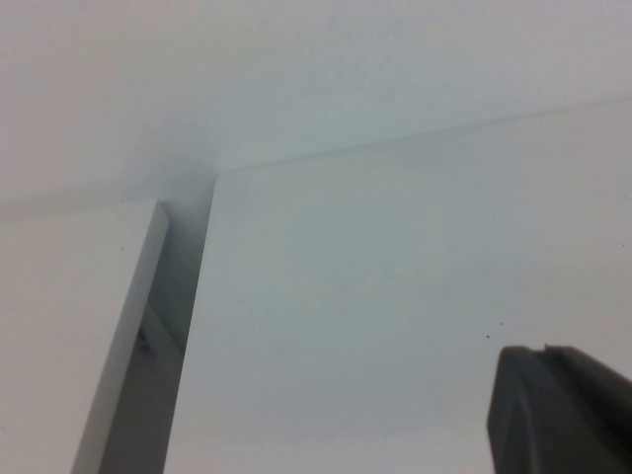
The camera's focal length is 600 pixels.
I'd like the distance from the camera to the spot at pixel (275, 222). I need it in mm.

550 mm

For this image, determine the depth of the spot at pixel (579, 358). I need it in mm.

108 mm

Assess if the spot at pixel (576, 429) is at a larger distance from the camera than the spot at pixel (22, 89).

no

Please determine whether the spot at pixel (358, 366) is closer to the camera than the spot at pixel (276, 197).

yes

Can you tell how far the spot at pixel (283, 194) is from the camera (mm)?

576 mm

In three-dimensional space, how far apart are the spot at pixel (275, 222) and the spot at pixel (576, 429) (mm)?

474 mm

